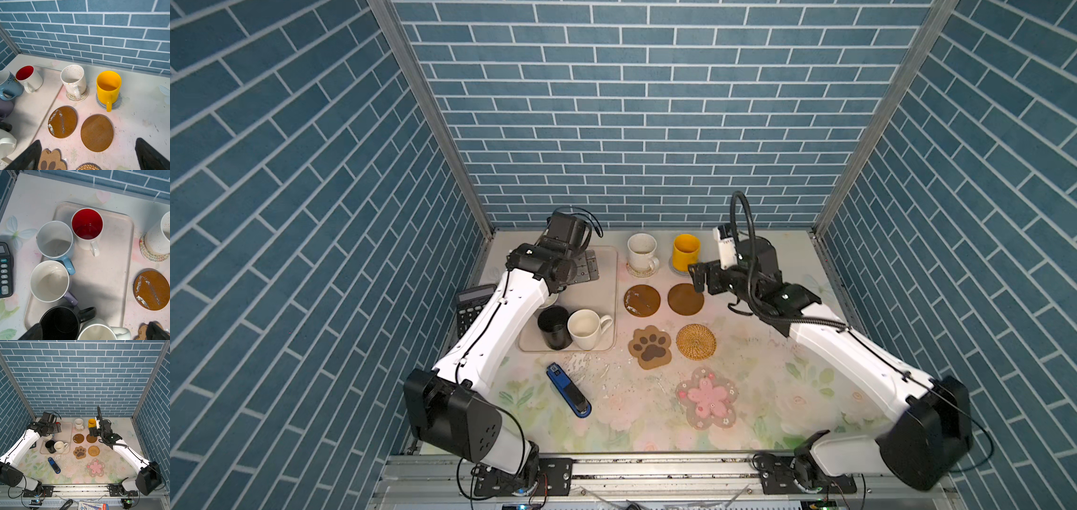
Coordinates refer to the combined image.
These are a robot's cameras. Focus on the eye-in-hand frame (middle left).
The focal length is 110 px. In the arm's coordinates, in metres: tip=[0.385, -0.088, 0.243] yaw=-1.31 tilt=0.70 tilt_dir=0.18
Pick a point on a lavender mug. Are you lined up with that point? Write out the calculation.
Lavender mug: pixel (50, 281)
Spot straight below the gripper: (86, 301)
Error right in the image ≈ -0.108 m
Error up in the image ≈ 0.056 m
Image right, in the arm's axes = (cos(yaw), sin(yaw)) = (cos(-1.31), sin(-1.31)) = (0.258, -0.966)
Image up, in the arm's axes = (-sin(yaw), cos(yaw)) = (0.966, 0.258)
Move = error right · image right + error up · image up = -0.108 · (0.258, -0.966) + 0.056 · (0.966, 0.258) = (0.026, 0.119) m
Target = tip + move = (0.385, -0.088) + (0.026, 0.119) = (0.411, 0.031) m
Distance to move = √(0.026² + 0.119²) = 0.122 m
Lined up (within 0.02 m)? 0.122 ≥ 0.02, so no
